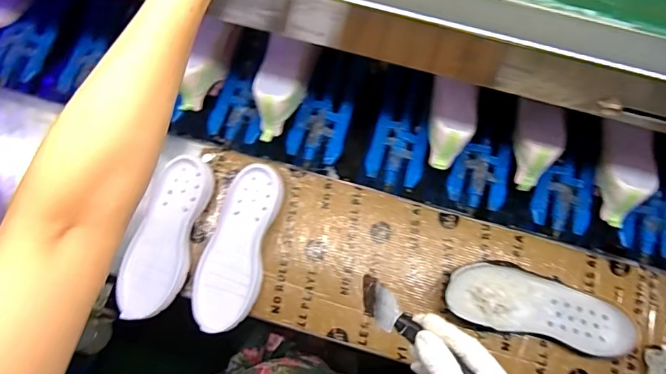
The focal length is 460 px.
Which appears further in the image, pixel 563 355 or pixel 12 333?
pixel 563 355

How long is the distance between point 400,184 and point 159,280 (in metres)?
0.394

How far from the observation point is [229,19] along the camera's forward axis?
0.715 metres

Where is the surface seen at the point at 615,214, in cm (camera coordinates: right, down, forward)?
(42.7, 4.2, 70.0)

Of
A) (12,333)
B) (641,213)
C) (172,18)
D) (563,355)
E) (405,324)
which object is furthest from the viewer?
(641,213)

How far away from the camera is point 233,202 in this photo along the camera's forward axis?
68.3 cm

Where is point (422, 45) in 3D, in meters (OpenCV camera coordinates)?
(0.152, -0.243, 0.792)

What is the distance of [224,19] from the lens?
2.337 feet

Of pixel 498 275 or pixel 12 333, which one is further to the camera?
pixel 498 275

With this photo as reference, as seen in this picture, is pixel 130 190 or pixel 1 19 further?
pixel 1 19

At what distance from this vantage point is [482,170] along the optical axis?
0.762 meters

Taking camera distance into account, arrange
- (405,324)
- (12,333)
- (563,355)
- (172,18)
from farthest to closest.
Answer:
(563,355)
(405,324)
(172,18)
(12,333)

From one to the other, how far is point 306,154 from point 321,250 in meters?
0.167

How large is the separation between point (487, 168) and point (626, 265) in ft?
0.801

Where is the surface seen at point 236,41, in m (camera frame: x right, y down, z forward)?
(-0.163, -0.246, 0.782)

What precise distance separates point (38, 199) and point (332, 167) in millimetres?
518

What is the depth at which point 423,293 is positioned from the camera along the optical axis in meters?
0.677

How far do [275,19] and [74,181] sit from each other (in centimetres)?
52.9

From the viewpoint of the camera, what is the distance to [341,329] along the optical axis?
0.662 metres

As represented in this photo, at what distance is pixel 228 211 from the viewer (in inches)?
26.87

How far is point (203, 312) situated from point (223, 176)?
207 mm

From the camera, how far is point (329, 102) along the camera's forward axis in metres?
0.787

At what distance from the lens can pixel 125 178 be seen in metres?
0.327
